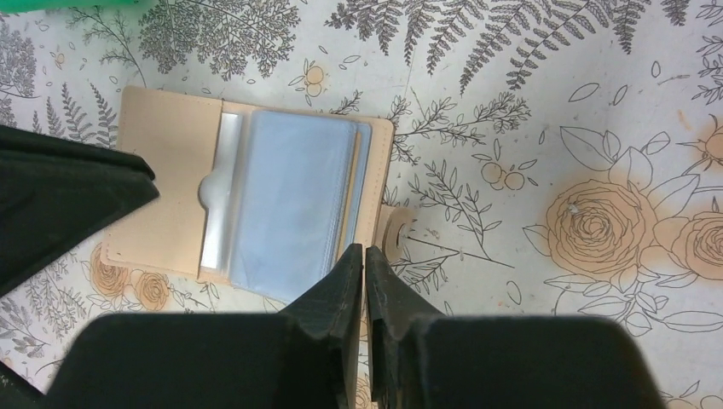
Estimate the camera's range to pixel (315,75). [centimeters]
Approximately 19.8 cm.
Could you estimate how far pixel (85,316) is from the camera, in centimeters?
Depth: 25.8 cm.
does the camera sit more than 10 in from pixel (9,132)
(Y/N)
N.
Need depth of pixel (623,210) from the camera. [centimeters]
15.0 cm from the camera.
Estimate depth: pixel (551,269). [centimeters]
15.9 cm from the camera.
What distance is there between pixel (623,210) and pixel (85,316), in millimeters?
That's roughly 332 mm.
